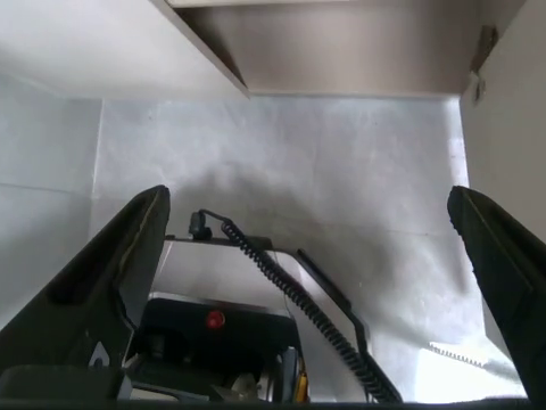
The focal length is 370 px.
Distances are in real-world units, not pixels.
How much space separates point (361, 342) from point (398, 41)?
50.8cm

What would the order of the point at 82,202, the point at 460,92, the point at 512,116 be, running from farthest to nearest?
the point at 82,202
the point at 460,92
the point at 512,116

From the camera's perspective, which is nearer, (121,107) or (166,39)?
(166,39)

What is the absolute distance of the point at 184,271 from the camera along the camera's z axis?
24.35 inches

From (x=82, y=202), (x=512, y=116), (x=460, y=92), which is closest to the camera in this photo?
(x=512, y=116)

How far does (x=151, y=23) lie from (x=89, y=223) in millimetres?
668

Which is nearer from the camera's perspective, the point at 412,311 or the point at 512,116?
the point at 512,116

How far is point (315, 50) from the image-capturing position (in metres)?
0.688

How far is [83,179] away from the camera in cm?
93.6

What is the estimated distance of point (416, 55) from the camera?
2.103 feet

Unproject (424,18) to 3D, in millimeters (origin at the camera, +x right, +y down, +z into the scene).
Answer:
(262, -321, 637)

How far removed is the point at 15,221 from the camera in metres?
0.778

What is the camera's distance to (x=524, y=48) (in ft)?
1.171

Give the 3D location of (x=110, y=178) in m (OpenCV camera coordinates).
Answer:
(-0.404, -0.066, 0.951)

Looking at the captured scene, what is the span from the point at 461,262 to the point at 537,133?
0.432 metres

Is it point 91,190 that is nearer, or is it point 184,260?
point 184,260

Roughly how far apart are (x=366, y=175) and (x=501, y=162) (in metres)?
0.342

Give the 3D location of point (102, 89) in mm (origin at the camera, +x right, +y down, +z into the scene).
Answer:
(-336, -228, 752)

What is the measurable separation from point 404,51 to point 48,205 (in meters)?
0.802

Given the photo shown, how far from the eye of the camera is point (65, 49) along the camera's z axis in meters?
0.555

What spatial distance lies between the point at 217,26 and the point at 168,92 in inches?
6.32

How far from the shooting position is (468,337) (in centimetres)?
71.6

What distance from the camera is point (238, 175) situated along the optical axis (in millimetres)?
861
